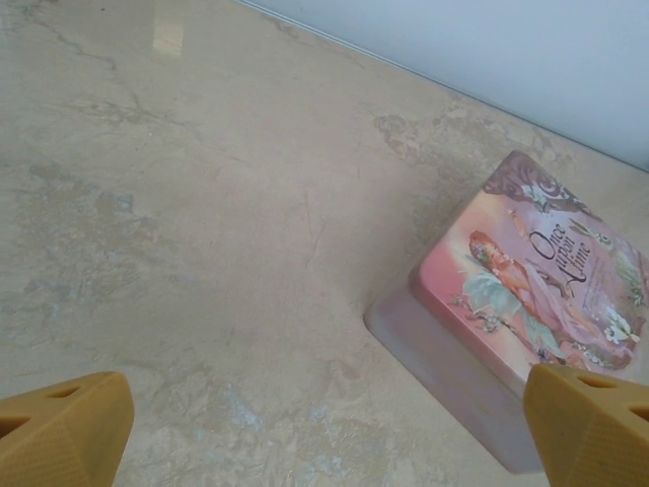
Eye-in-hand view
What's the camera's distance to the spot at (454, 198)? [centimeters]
About 46.4 centimeters.
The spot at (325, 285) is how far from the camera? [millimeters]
About 330 millimeters.
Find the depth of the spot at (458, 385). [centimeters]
About 28.8 centimeters.
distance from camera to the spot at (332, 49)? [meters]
About 0.533 meters.
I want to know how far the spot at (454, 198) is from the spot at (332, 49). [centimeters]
About 26.3 centimeters.
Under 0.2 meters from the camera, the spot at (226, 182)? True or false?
False.
